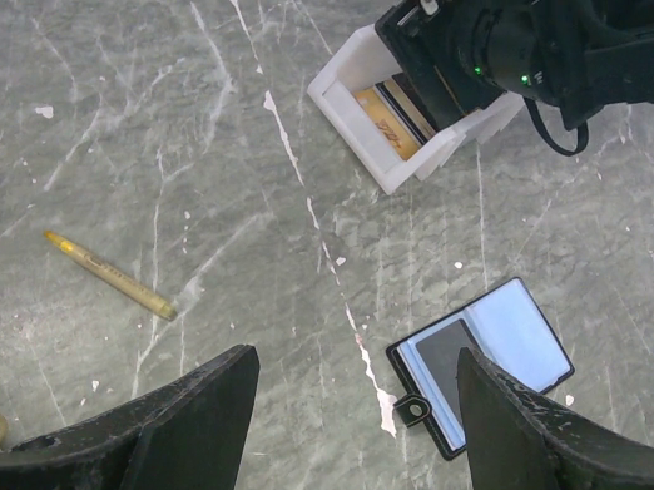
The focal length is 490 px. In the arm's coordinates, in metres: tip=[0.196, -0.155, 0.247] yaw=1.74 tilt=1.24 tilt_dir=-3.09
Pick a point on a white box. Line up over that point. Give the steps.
White box: at (365, 63)
Going straight down, the gripper lands at: (276, 428)
Gap right in the image ≈ 0.045 m
Gap up in the image ≈ 0.312 m
Image right, in the arm's axes = (cos(yaw), sin(yaw)) = (cos(1.74), sin(1.74)) = (-0.168, 0.986)
Image up, in the arm's axes = (-sin(yaw), cos(yaw)) = (-0.986, -0.168)
Move = gap right * image right + gap up * image up = 0.045 * (-0.168, 0.986) + 0.312 * (-0.986, -0.168) = (-0.315, -0.008) m
Target = tip + move = (0.196, -0.155) + (-0.315, -0.008) = (-0.119, -0.163) m
Length of the move = sqrt((-0.315)^2 + (-0.008)^2) = 0.315 m
Lined up to begin with (within 0.02 m)? 0.315 >= 0.02, so no
